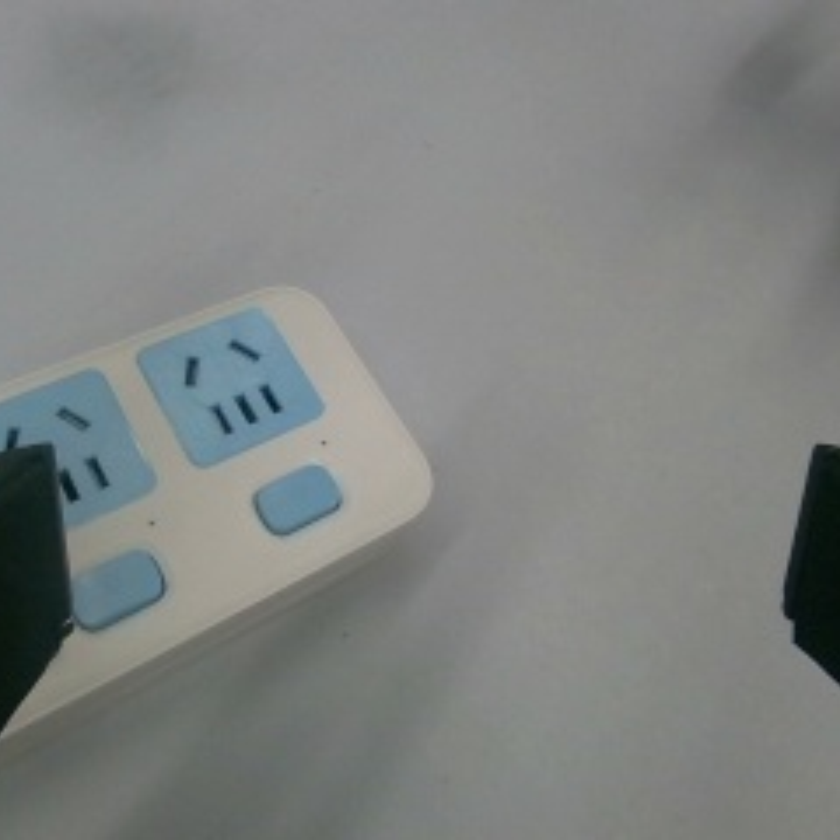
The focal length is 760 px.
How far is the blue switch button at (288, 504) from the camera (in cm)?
16.8
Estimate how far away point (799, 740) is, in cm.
19.4
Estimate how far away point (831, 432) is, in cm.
24.3
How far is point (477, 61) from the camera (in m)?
0.299
